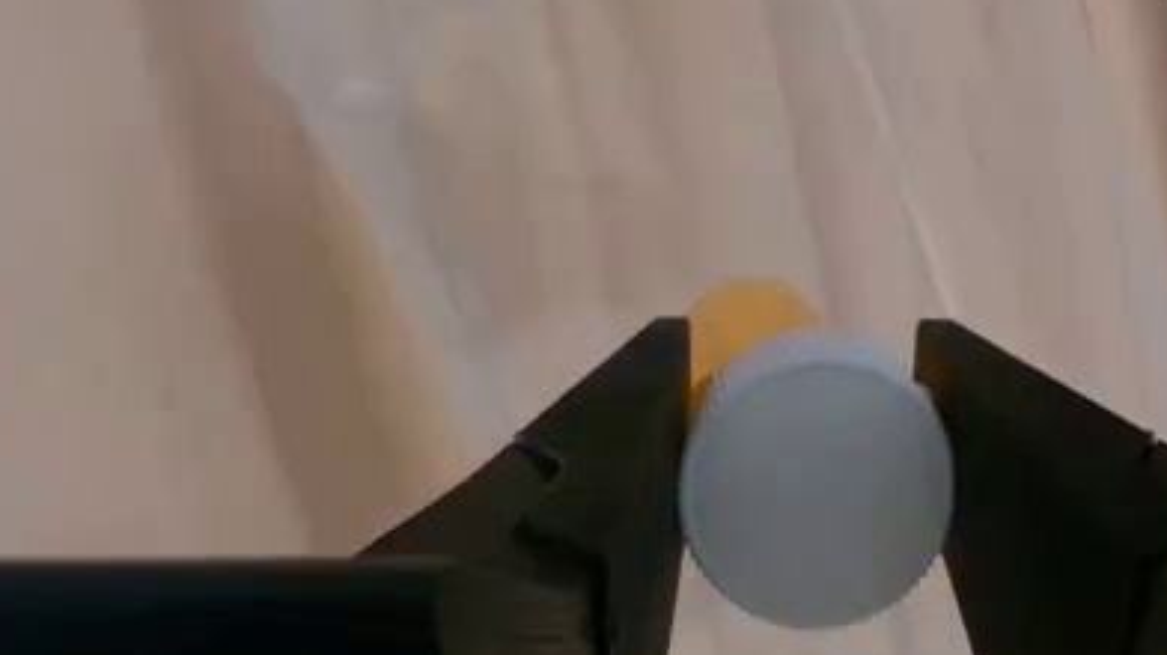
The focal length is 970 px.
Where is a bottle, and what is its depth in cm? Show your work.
Position in the image: (811, 477)
Edges: (808, 630), (826, 329)
Apparent span = √((826 - 808)² + (630 - 329)²) = 302 px
Real span ≈ 2.8 cm
Distance from the camera = focal length · real span / apparent span = 970 · 2.8 / 302 = 9.0 cm
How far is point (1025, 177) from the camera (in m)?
0.280
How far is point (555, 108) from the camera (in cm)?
24.2
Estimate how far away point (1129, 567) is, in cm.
6.2
